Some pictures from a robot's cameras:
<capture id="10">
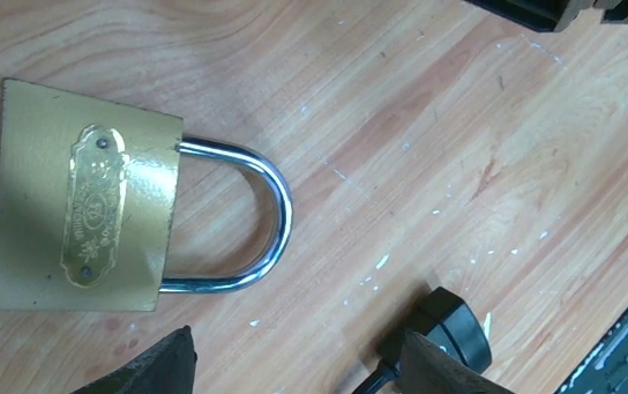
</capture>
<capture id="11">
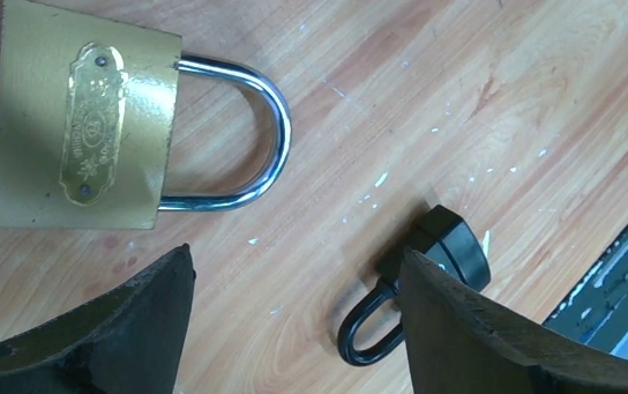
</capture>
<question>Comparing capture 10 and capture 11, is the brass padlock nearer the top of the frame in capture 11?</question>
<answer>yes</answer>
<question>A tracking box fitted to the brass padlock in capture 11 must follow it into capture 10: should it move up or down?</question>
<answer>down</answer>
